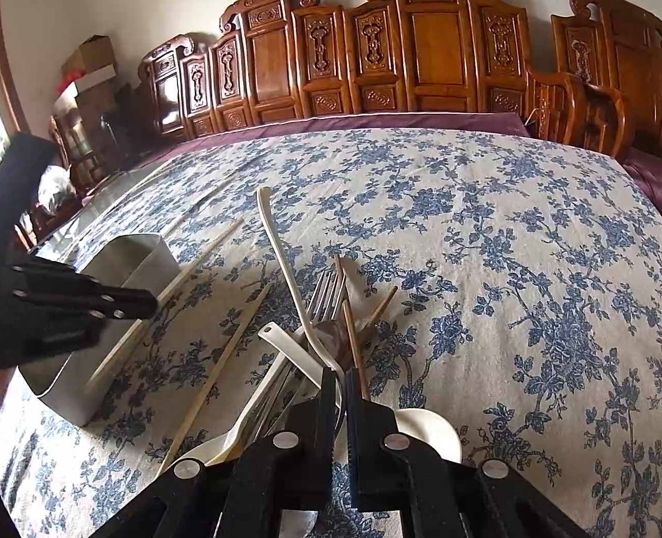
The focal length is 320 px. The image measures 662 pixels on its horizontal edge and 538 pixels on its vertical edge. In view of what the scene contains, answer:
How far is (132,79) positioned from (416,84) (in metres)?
1.743

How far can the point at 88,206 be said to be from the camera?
74.9 cm

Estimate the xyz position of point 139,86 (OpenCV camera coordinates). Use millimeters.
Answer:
(-1201, -1185, 1475)

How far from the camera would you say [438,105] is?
102.6 centimetres

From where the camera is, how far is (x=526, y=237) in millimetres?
267

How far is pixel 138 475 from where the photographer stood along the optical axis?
15.9cm

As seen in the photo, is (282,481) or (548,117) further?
(548,117)

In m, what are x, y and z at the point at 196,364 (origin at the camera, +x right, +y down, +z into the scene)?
(-0.109, 0.074, 0.229)

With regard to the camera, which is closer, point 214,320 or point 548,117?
point 214,320

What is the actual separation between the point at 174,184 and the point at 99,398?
49.6 cm

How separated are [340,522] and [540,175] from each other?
0.454m

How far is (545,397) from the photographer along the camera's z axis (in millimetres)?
153

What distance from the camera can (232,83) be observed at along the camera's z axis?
1.289 m

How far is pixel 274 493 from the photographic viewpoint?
5.6 centimetres

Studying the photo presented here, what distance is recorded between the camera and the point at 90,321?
0.406 ft

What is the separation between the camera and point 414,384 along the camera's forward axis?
184 millimetres

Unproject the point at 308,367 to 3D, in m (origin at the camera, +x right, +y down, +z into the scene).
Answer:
(-0.014, 0.061, 0.190)

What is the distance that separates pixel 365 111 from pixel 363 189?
3.108ft

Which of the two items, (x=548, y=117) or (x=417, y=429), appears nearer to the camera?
(x=417, y=429)

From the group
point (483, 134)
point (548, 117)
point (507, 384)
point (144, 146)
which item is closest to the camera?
point (507, 384)

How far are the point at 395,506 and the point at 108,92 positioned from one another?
2350 mm

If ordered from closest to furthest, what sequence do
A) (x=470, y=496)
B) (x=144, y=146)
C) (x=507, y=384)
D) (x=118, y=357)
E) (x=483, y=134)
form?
(x=470, y=496) → (x=507, y=384) → (x=118, y=357) → (x=483, y=134) → (x=144, y=146)

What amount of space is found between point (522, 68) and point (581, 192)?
34.41 inches
